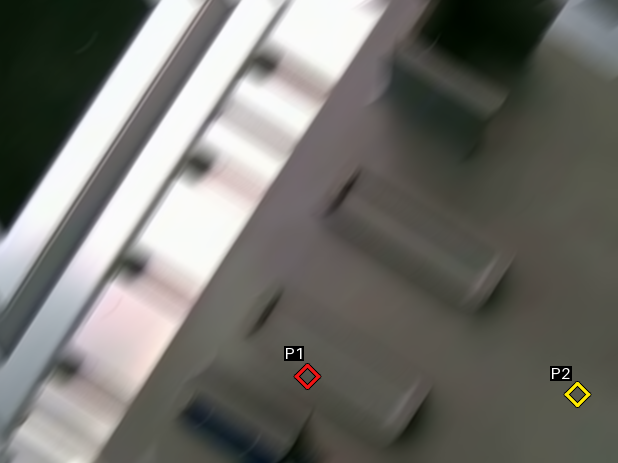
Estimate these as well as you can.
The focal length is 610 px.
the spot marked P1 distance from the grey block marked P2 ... 8.5 centimetres
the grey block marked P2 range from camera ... 18.0 centimetres
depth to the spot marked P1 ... 17.8 centimetres
